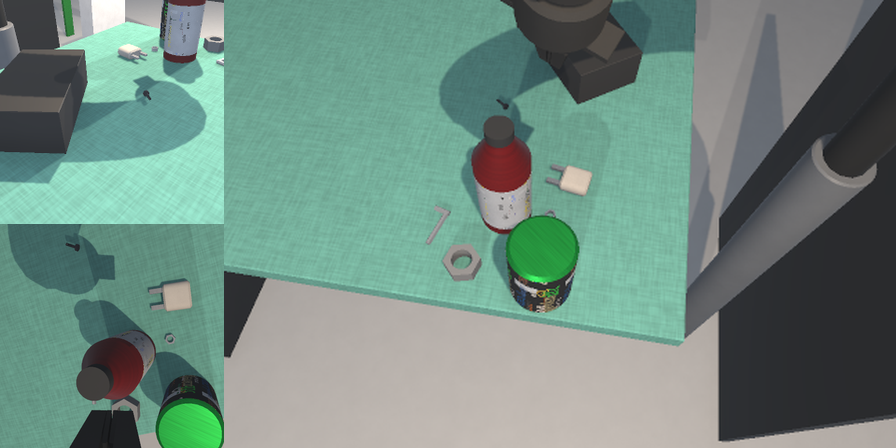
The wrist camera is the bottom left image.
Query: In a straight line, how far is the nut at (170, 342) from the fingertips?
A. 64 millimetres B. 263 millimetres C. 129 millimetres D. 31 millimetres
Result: B.
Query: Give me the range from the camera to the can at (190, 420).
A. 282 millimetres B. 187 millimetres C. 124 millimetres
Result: A.
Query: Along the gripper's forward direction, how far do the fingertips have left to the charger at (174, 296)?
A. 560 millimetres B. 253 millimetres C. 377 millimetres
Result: B.
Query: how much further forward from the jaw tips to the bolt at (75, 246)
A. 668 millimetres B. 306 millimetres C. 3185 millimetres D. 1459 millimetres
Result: B.
